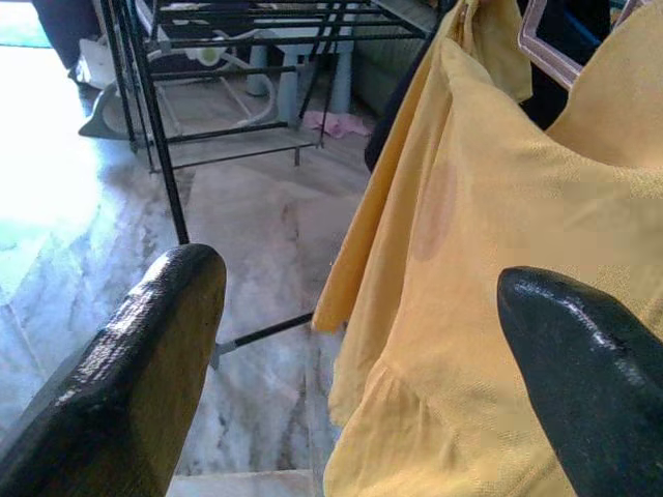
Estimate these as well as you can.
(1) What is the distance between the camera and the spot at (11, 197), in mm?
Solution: The spot at (11, 197) sits about 982 mm away.
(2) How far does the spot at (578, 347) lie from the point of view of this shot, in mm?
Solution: It's 70 mm away.
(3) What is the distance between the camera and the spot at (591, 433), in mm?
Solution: Approximately 66 mm.
